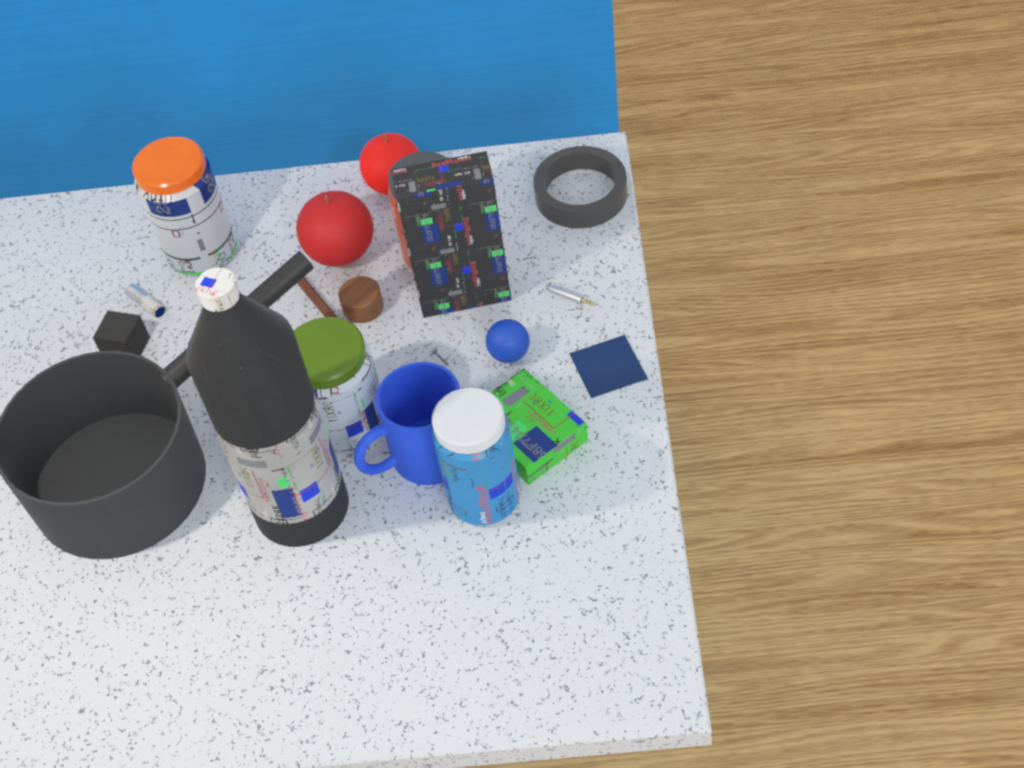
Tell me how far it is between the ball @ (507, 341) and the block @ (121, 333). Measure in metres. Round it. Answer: about 0.4 m
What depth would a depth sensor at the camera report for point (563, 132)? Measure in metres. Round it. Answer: about 2.0 m
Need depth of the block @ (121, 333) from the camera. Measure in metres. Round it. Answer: about 1.5 m
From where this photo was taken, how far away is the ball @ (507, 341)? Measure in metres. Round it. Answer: about 1.4 m
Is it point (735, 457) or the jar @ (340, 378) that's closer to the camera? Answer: the jar @ (340, 378)
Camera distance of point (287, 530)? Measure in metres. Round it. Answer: about 1.3 m
